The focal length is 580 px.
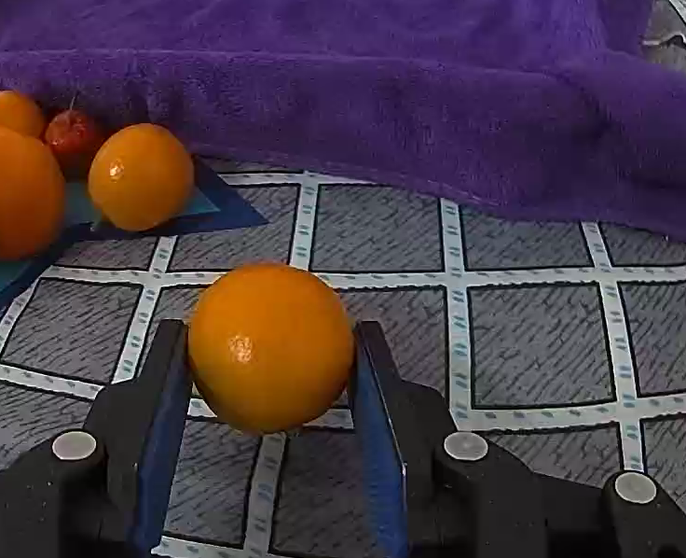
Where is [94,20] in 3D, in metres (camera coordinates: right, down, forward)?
(-0.124, -0.128, 0.249)

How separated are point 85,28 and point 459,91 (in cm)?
20.1

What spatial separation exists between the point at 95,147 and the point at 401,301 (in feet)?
0.380

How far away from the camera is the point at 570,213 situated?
0.159 meters

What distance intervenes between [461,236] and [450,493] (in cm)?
9.6

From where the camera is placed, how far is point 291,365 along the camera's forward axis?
102 millimetres

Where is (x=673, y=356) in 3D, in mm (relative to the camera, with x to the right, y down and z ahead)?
(86, 23, 131)

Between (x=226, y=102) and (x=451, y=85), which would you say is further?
(x=226, y=102)

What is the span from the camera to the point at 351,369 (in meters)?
0.111

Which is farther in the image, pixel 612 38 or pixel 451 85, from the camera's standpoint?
pixel 612 38

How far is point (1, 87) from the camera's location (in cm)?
18.2

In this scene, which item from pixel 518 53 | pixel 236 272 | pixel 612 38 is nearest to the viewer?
pixel 236 272

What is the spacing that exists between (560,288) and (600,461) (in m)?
0.048

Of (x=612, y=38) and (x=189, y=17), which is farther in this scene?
(x=189, y=17)

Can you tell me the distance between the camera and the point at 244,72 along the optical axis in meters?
0.160

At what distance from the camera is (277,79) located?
15.9cm

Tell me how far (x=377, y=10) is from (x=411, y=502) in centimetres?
21.3

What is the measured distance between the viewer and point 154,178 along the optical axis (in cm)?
15.8

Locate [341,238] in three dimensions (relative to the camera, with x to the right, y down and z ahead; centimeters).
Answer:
(0.0, -1.2, 16.4)

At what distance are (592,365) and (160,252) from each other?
0.125 meters

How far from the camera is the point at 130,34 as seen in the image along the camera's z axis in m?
0.236

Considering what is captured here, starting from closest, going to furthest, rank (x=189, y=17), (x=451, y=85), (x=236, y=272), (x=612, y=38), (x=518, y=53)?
(x=236, y=272), (x=451, y=85), (x=612, y=38), (x=518, y=53), (x=189, y=17)

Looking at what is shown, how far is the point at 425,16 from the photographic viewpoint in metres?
0.224
